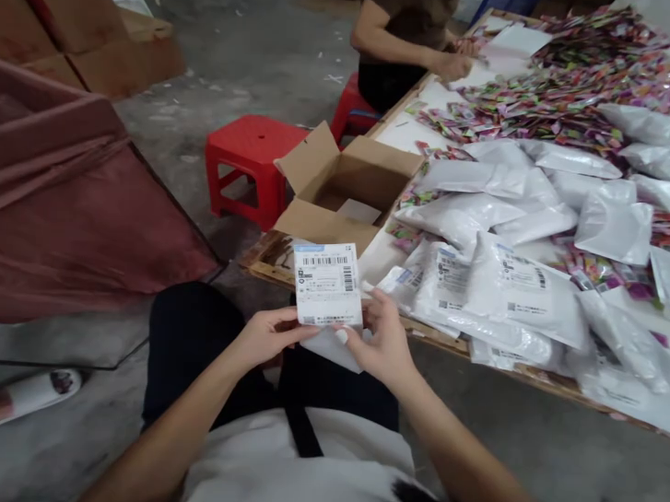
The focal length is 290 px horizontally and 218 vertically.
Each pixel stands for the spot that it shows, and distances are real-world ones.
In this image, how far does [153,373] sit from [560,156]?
98.9 centimetres

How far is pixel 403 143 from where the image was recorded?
2.625 ft

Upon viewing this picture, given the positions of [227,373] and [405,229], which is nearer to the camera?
[227,373]

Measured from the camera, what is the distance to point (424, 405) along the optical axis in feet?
0.941

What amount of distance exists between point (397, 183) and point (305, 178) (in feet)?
0.558

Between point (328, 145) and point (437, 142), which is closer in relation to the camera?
point (328, 145)

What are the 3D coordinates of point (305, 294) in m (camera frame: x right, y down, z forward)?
(-0.037, 0.069, 0.344)

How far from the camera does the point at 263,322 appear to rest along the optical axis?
13.01 inches

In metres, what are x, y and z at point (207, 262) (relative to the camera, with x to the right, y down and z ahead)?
(-0.444, 0.053, 0.987)

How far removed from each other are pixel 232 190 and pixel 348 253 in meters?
1.239

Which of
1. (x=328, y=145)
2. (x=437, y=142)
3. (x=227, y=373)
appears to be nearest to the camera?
(x=227, y=373)

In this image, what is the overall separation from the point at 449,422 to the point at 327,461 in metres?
0.127

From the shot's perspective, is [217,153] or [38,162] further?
[217,153]

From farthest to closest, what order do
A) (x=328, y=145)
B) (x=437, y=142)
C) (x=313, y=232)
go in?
(x=437, y=142) > (x=328, y=145) > (x=313, y=232)

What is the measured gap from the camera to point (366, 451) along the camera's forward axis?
317mm

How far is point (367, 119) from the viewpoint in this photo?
1252 mm

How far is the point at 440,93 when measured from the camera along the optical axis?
99.2cm

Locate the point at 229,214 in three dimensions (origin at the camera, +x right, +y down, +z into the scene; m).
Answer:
(-0.442, -0.203, 1.202)

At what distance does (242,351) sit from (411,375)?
0.182m

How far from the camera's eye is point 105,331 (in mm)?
957

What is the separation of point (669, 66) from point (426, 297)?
52.26 inches

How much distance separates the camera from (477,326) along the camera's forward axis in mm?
417

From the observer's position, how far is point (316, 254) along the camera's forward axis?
35.8 cm
